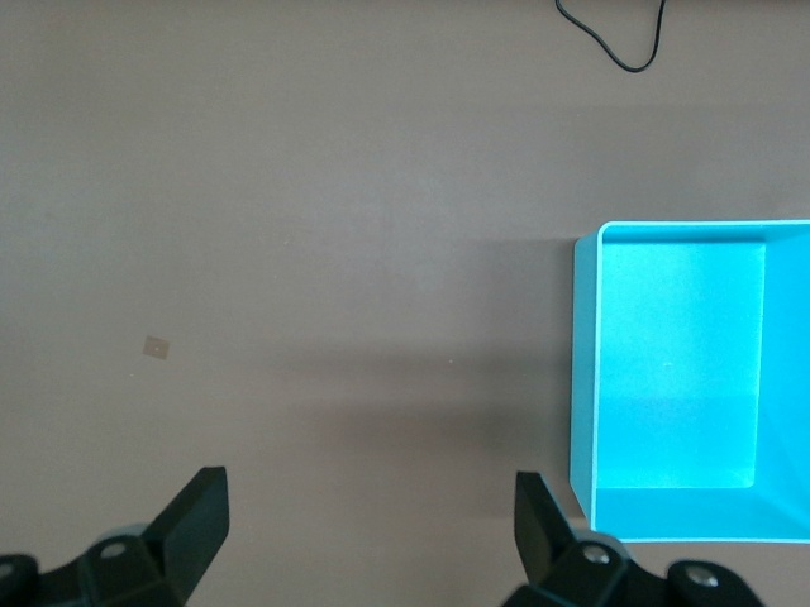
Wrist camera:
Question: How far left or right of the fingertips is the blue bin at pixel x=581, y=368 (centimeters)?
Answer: That's 20.3 cm to the right.

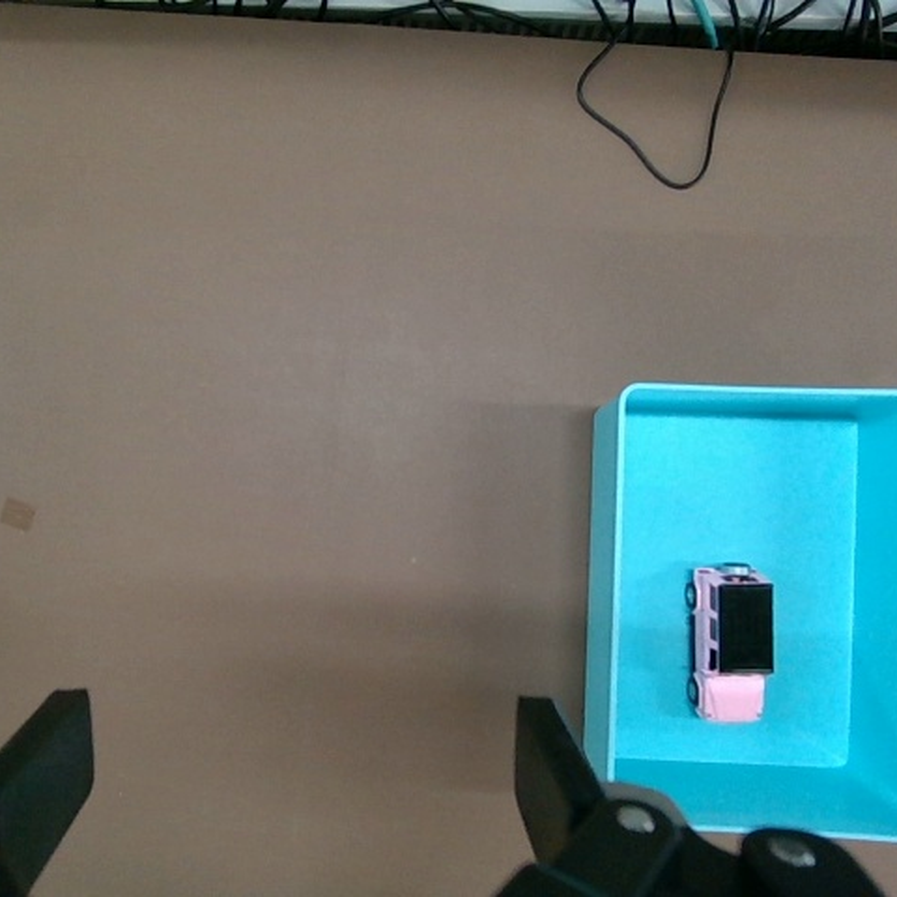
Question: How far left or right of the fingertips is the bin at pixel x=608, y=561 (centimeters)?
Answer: That's 20.3 cm to the right.

